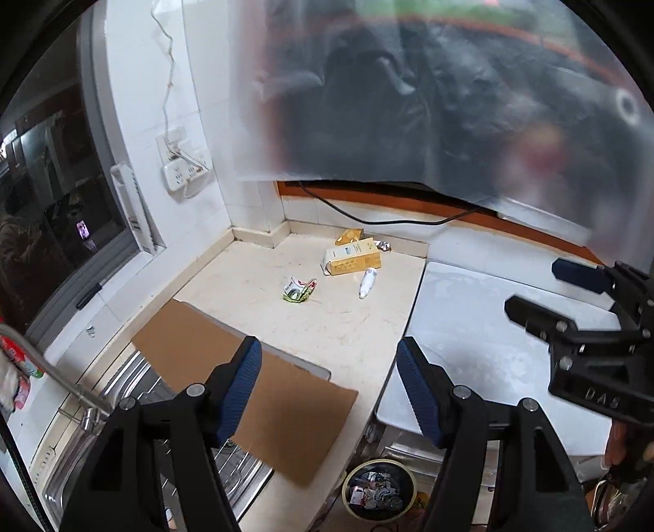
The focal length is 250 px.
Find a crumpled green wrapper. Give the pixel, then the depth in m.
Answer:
[300, 289], 0.536 m

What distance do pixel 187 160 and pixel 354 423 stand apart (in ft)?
2.093

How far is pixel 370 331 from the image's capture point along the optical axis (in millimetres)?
440

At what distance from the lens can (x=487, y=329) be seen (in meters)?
0.402

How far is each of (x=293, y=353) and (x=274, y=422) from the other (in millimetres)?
130

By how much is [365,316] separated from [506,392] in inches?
11.78

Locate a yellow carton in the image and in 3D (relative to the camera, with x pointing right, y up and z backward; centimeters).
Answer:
[353, 261], at (6.1, 3.5, -55.0)

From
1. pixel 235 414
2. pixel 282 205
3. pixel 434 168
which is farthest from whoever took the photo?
pixel 282 205

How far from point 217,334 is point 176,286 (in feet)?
0.759

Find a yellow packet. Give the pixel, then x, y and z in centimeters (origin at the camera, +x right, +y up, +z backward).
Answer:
[349, 235], at (5.7, 10.1, -59.6)

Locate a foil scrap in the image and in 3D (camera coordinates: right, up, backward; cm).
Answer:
(384, 244), at (14.2, 8.0, -60.5)

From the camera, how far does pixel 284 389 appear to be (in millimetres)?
363

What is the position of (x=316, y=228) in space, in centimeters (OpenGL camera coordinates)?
(-2.5, 13.4, -68.0)

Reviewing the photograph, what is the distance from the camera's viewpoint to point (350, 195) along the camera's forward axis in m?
0.563

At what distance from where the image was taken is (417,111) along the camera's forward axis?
0.337 meters

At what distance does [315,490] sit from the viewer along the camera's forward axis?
0.800 ft

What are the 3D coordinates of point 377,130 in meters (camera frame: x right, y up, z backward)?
(0.091, 0.258, -0.383)

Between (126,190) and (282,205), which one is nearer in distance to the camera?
(126,190)

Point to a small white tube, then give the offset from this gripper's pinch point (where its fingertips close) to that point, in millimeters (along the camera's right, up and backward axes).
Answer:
[367, 282], offset (84, 24, -379)

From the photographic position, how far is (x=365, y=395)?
350 millimetres

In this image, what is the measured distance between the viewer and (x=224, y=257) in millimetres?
677

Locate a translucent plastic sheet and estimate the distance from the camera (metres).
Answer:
[409,102], 0.332 metres

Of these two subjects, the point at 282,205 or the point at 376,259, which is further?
the point at 282,205
